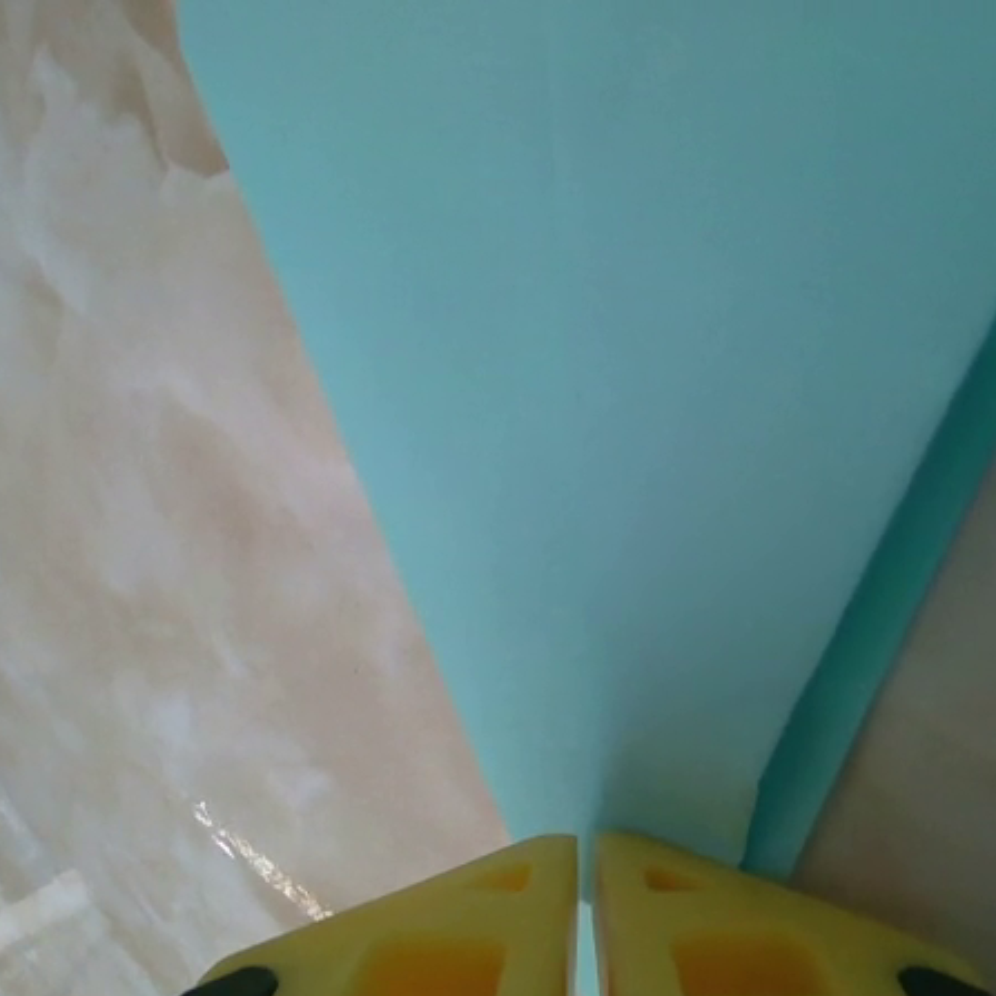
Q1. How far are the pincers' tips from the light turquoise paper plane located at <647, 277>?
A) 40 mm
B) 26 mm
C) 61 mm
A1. C) 61 mm

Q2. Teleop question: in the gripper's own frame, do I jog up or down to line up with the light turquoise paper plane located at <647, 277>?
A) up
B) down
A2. A) up

